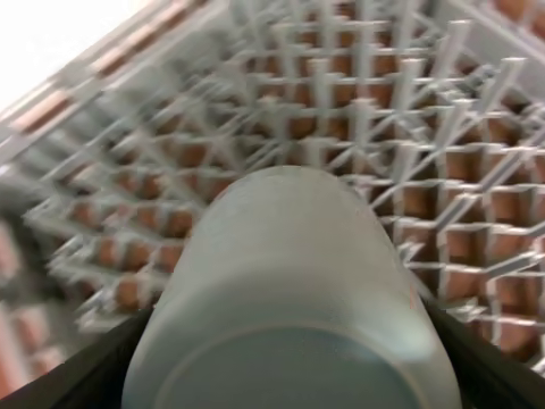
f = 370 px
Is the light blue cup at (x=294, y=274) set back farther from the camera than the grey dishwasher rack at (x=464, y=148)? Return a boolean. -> false
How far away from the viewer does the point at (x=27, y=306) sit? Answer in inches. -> 12.0 inches or so.
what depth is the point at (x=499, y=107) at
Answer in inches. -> 13.4 inches from the camera.
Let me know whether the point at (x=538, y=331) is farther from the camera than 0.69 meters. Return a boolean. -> false
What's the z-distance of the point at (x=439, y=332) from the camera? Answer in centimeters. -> Approximately 7.9 centimeters.
